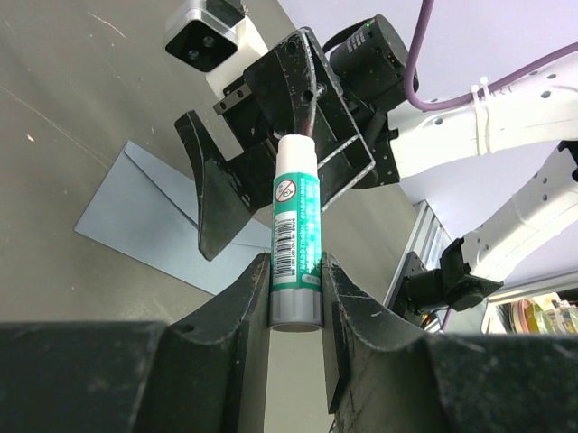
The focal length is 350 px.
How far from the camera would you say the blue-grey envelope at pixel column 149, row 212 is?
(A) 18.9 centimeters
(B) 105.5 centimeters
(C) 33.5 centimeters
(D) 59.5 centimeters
C
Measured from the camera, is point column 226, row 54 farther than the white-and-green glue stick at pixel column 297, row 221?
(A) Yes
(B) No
A
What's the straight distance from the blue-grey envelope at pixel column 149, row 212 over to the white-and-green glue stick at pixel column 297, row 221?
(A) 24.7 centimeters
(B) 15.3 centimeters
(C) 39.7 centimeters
A
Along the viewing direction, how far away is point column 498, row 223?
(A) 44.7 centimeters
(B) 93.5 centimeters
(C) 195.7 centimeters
A
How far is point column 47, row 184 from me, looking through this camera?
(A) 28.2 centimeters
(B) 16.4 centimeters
A
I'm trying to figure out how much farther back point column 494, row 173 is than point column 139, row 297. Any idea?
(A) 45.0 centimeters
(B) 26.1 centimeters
A
